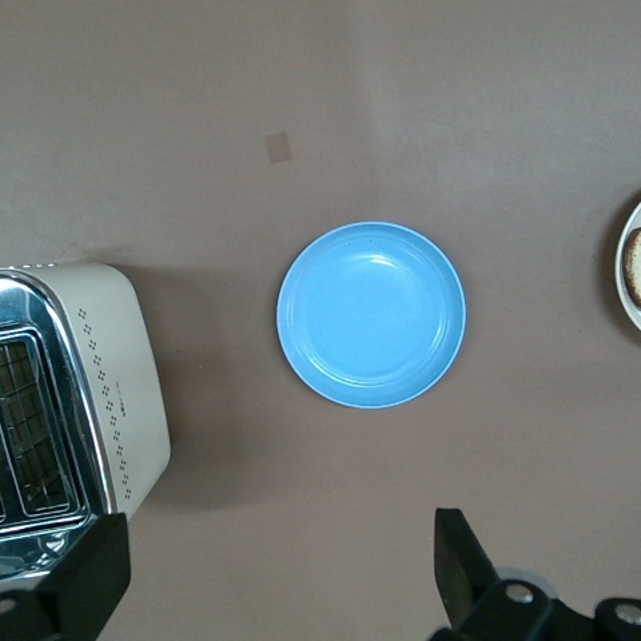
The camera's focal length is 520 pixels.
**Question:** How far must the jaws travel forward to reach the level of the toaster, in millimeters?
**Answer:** ~226 mm

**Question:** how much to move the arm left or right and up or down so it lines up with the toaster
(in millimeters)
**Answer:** left 193 mm and up 29 mm

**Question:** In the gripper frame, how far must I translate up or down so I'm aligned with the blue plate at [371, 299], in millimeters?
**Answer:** up 56 mm

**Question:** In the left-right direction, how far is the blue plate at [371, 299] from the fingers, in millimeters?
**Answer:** right 67 mm

